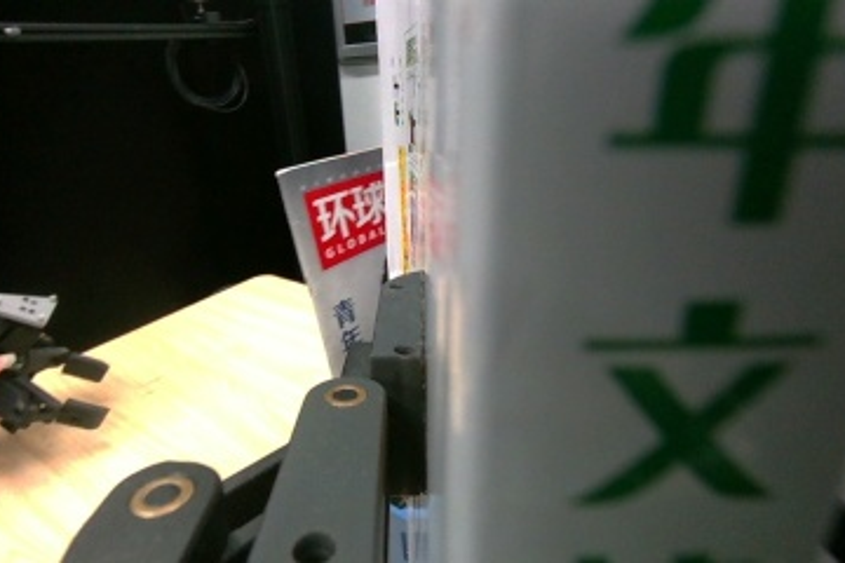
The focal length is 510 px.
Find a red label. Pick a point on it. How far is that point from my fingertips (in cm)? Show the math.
Where the fingertips would meet: at (463, 311), depth ≈ 11.2 cm
Red label: at (346, 202), depth ≈ 32.8 cm
Forward = object depth - fingertip depth = 32.8 - 11.2 = 21.6 cm
Right of the fingertips ≈ -5.8 cm
Down from the fingertips ≈ -5.7 cm
Total distance = sqrt(forward^2 + right^2 + down^2) = sqrt(21.6^2 + (-5.8)^2 + (-5.7)^2) = 23.1 cm
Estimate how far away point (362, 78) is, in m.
1.860
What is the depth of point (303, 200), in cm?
30.3
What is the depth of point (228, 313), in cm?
76.0
